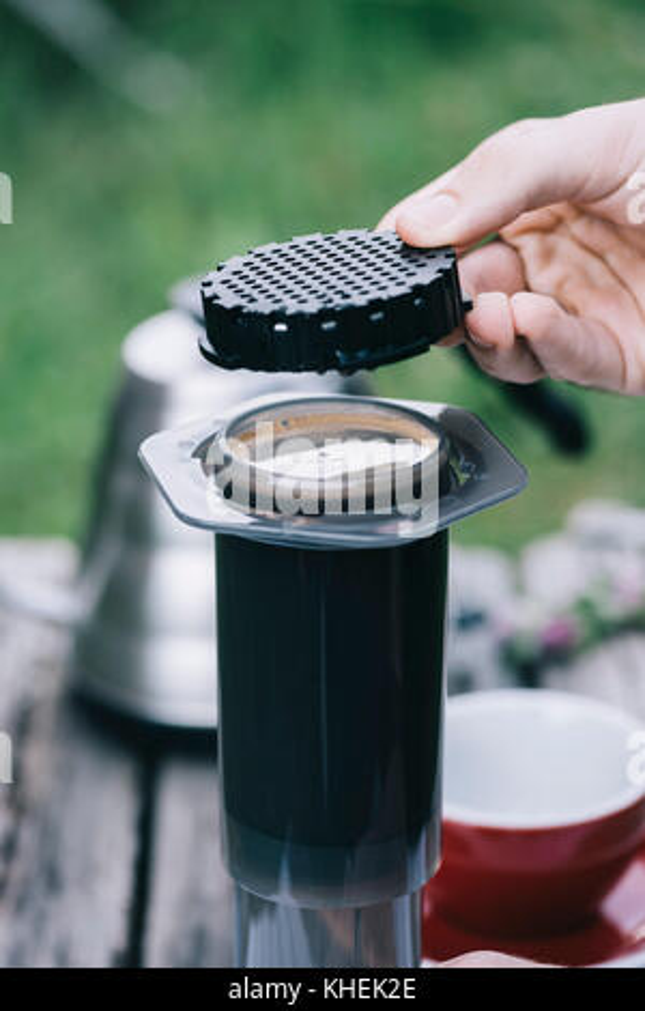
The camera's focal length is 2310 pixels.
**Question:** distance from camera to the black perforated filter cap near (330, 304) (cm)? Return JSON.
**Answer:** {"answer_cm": 60.6}

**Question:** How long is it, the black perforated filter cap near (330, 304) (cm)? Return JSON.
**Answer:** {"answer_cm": 6.8}

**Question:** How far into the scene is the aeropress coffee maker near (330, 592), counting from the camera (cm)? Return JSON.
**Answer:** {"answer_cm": 62.6}

